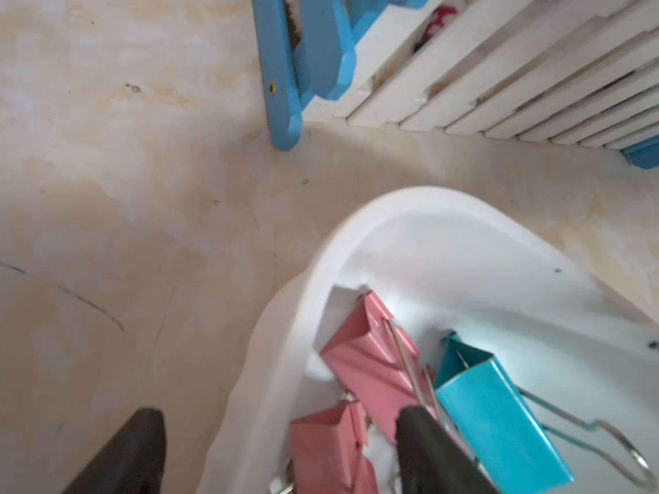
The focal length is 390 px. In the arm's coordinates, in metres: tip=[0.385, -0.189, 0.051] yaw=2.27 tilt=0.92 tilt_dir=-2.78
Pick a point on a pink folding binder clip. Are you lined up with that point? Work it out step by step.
Pink folding binder clip: at (334, 470)
Where the gripper would land, going straight down: (228, 416)
Offset right in the image ≈ 0.030 m
Offset up in the image ≈ -0.014 m
Image right, in the arm's axes = (cos(yaw), sin(yaw)) = (cos(2.27), sin(2.27)) = (-0.644, 0.765)
Image up, in the arm's axes = (-sin(yaw), cos(yaw)) = (-0.765, -0.644)
Move = offset right · image right + offset up · image up = 0.030 · (-0.644, 0.765) + (-0.014) · (-0.765, -0.644) = (-0.009, 0.032) m
New position = tip + move = (0.385, -0.189) + (-0.009, 0.032) = (0.376, -0.157) m
Length of the move = √((-0.009)² + 0.032²) = 0.033 m
Lined up (within 0.02 m)? 0.033 ≥ 0.02, so no
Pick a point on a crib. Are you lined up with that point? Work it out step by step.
Crib: at (643, 53)
Where the gripper would land, going straight down: (228, 416)
Offset right in the image ≈ 0.155 m
Offset up in the image ≈ 0.132 m
Image right, in the arm's axes = (cos(yaw), sin(yaw)) = (cos(2.27), sin(2.27)) = (-0.644, 0.765)
Image up, in the arm's axes = (-sin(yaw), cos(yaw)) = (-0.765, -0.644)
Move = offset right · image right + offset up · image up = 0.155 · (-0.644, 0.765) + 0.132 · (-0.765, -0.644) = (-0.201, 0.034) m
New position = tip + move = (0.385, -0.189) + (-0.201, 0.034) = (0.184, -0.155) m
Length of the move = √((-0.201)² + 0.034²) = 0.204 m
Lined up (within 0.02 m)? 0.204 ≥ 0.02, so no
